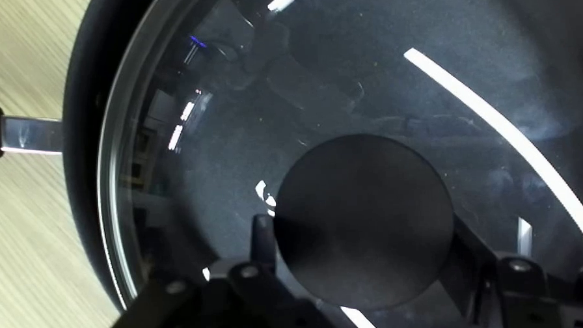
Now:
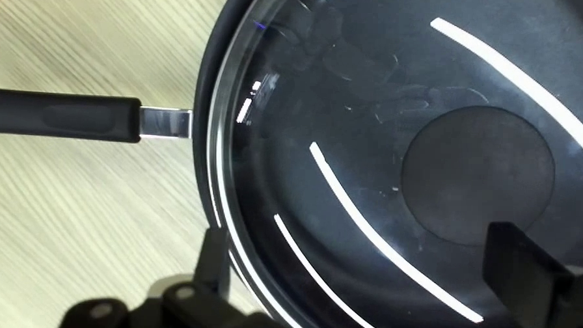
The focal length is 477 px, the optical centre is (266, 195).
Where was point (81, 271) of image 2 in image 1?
out of view
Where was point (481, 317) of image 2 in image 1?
out of view
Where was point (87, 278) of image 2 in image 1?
out of view
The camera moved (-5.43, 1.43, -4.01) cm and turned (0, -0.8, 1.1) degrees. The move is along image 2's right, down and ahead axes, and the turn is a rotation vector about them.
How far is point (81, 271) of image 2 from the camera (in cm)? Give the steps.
Match in image 1: out of view, so can't triangulate
Depth by eye ≈ 38.4 cm
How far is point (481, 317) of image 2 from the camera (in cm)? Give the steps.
Match in image 1: out of view, so can't triangulate
Depth by eye ≈ 31.2 cm
